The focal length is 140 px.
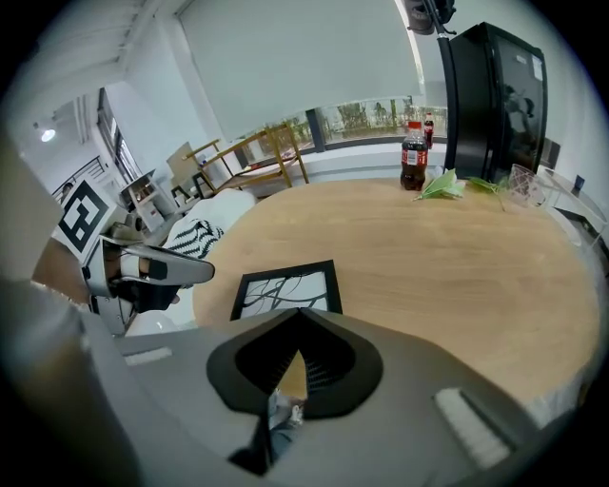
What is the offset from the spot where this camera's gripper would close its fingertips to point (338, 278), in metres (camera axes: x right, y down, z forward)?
(0.057, 0.006, 0.086)

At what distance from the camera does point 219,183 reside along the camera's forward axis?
125.8 cm

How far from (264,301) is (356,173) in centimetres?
99.2

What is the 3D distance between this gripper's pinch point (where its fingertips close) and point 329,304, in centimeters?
7.2

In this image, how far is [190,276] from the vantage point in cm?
12.8

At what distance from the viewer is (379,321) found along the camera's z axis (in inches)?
5.33

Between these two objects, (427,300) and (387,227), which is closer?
(427,300)

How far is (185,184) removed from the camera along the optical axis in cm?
114.9

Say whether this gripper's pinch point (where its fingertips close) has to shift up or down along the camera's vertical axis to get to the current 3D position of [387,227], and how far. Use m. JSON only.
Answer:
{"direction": "up", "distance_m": 0.067}

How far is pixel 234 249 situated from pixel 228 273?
69 mm

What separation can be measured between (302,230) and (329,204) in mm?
100

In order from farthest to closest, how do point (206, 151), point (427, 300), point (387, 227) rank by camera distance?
point (206, 151) → point (387, 227) → point (427, 300)

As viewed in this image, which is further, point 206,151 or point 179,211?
point 206,151

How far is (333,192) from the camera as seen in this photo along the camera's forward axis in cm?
37.7

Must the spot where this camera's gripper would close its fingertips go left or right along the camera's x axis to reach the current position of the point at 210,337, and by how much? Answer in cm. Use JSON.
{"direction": "left", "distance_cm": 4.2}

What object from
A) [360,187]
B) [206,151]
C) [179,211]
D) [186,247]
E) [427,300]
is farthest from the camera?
[206,151]

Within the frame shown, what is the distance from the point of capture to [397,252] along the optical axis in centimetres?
19.1

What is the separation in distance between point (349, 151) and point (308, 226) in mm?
911

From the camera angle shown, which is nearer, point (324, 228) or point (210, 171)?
point (324, 228)

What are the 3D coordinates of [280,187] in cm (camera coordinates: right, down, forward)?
(-18.3, -39.7, 115.1)

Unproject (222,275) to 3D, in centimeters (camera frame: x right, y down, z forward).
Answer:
(-16.2, 8.0, 26.3)

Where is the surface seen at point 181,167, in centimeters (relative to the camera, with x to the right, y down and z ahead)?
(-145.1, -81.4, 132.5)

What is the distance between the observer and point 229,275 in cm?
25.7

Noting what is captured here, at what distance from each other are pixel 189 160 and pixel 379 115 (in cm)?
186.8

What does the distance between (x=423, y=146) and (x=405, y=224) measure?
0.174 meters

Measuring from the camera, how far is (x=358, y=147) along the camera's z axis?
0.943 meters

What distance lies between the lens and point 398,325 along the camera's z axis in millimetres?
125
